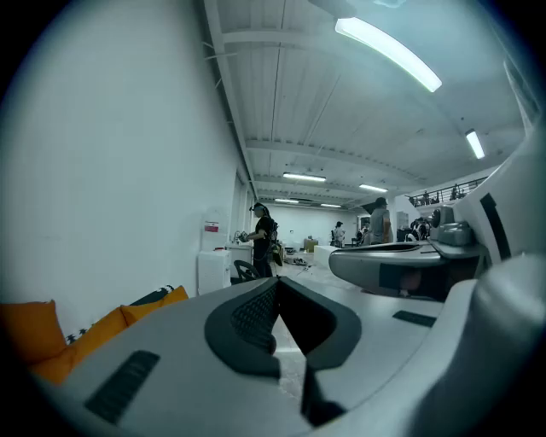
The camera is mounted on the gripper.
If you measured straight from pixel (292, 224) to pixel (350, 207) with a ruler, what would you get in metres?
2.51 meters

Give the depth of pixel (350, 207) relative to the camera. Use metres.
4.81 meters

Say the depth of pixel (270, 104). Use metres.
1.61 meters

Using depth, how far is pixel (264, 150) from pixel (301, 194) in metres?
2.58 meters

